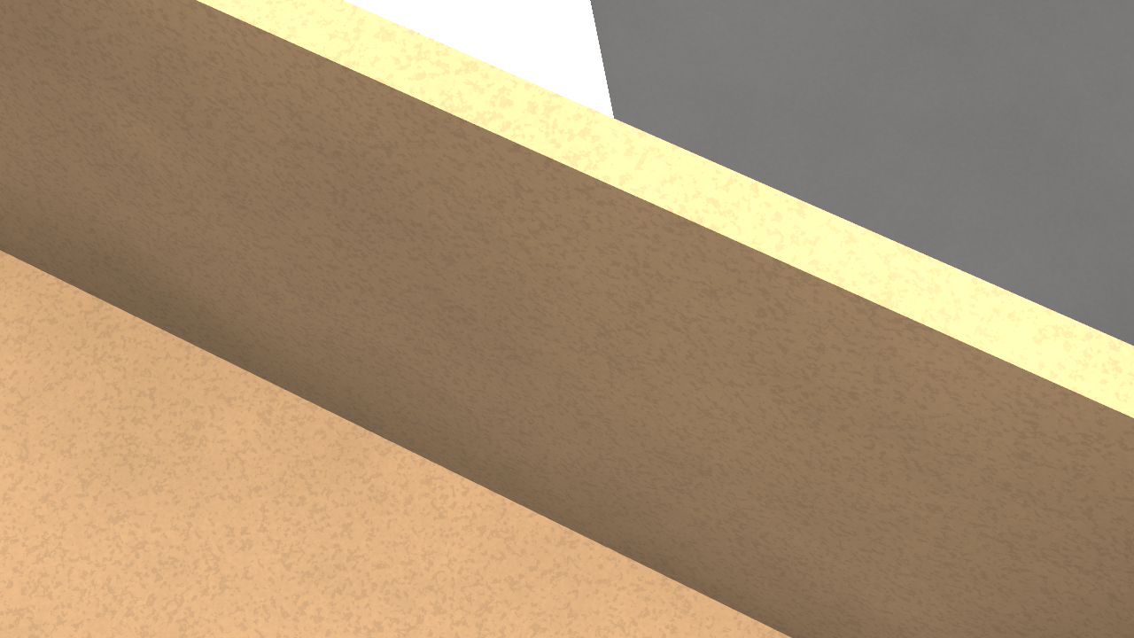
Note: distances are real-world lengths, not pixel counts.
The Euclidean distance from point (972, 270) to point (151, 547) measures 6.3 inches.
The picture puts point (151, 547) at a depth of 12.2 inches.
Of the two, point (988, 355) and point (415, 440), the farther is point (415, 440).
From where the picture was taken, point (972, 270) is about 13.4 inches away.
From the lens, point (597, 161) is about 8.2 inches away.
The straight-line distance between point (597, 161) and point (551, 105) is 0.4 inches.
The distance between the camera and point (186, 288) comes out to 12.0 inches.
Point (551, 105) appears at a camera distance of 8.3 inches.
